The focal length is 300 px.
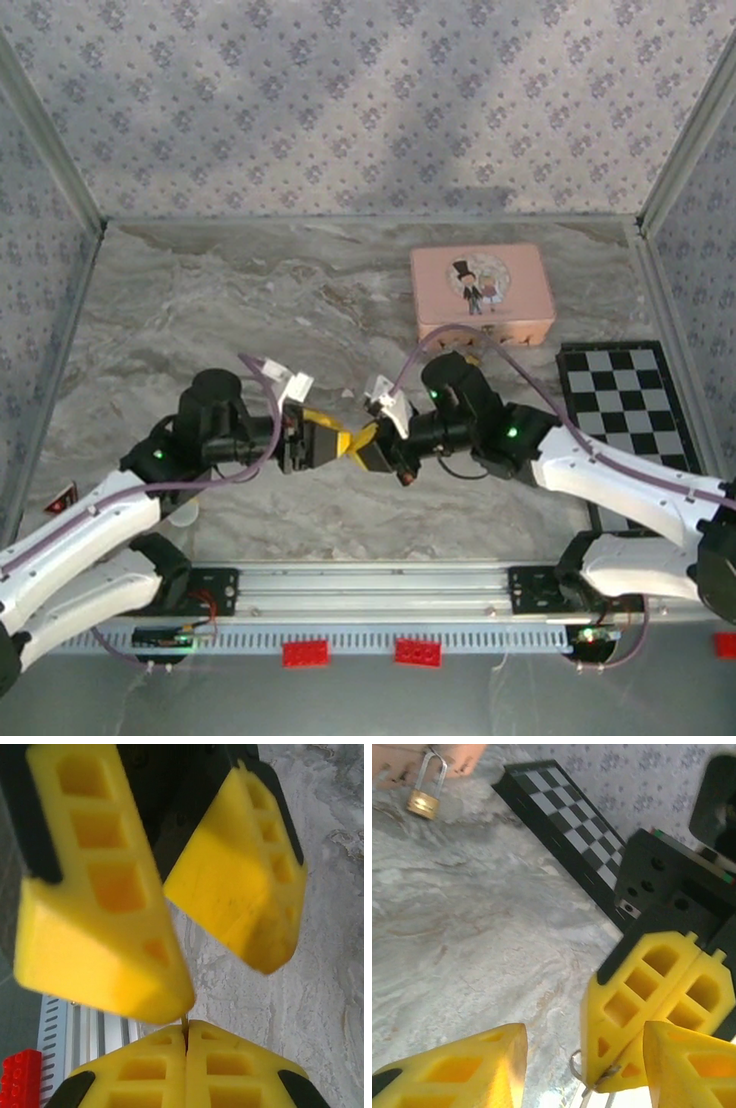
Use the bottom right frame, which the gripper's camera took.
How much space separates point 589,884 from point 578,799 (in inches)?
7.51

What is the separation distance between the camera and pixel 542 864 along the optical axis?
0.467 m

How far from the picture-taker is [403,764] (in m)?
0.338

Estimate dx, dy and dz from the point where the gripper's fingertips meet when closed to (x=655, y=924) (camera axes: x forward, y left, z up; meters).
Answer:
(0.017, -0.029, 0.036)

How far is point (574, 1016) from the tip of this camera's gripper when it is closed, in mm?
275

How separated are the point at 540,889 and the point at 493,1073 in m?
0.382

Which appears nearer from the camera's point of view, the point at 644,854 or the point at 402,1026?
the point at 644,854

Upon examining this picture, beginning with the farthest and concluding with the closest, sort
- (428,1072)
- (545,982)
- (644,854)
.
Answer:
1. (545,982)
2. (644,854)
3. (428,1072)

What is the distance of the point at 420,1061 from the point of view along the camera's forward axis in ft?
0.229

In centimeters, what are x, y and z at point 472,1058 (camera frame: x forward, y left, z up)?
(7.2, 1.9, -3.1)

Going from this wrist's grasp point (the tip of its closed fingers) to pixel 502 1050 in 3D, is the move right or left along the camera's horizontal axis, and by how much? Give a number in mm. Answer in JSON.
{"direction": "left", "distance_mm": 22}

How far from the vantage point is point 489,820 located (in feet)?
1.446

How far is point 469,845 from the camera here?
39.1 cm

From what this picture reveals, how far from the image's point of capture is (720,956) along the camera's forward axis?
0.100 metres

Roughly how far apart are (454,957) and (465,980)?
25 millimetres

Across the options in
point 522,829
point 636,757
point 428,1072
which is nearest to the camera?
point 428,1072

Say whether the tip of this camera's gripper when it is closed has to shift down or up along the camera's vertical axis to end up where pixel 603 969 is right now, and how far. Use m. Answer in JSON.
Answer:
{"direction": "up", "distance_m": 0.019}

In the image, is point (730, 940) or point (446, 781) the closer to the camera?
point (730, 940)

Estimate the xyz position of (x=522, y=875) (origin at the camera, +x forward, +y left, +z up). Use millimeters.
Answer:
(426, 44, 71)

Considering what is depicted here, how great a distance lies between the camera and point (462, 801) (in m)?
0.425

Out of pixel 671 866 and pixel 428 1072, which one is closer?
pixel 428 1072

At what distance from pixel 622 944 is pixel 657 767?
638 mm

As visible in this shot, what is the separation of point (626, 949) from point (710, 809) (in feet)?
0.175

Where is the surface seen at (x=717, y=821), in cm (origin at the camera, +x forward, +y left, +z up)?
(8.4, -4.9, 3.1)

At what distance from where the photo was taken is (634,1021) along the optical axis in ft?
0.334

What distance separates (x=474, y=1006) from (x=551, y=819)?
31.4cm

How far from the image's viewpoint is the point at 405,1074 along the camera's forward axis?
0.065 metres
